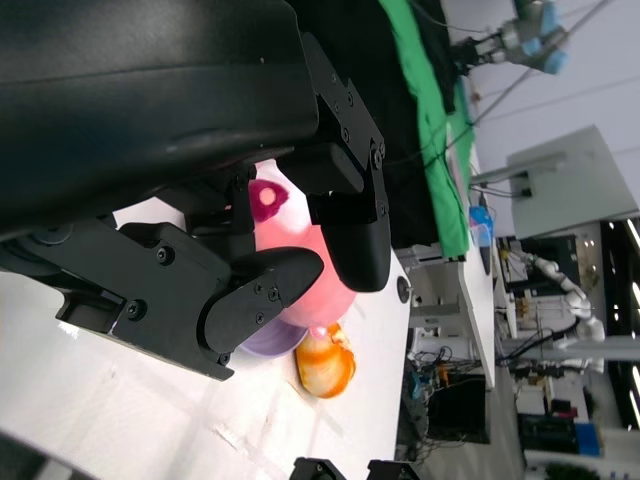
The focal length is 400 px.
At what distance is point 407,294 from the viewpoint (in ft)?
2.837

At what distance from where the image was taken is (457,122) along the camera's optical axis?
50.35 inches

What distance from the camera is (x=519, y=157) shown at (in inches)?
60.76

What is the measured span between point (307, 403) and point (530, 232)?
3.776 feet

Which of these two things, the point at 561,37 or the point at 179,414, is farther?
the point at 561,37

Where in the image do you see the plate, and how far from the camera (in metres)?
(265, 341), 0.403 metres

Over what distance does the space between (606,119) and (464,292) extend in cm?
127.4

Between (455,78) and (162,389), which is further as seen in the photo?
(455,78)

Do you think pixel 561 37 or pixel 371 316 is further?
pixel 561 37

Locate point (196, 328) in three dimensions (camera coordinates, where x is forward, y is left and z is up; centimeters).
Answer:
(9.5, 3.1, -2.1)

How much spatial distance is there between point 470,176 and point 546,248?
3.929 ft

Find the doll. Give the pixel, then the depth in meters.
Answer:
(267, 200), 0.333 meters

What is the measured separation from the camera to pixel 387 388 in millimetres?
679

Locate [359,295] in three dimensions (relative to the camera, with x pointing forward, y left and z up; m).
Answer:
(0.648, -0.055, -0.090)

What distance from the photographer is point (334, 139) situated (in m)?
0.117

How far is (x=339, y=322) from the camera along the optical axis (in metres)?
0.571

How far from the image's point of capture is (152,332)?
3.32 inches

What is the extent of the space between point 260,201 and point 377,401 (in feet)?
1.467

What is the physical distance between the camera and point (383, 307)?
0.736m
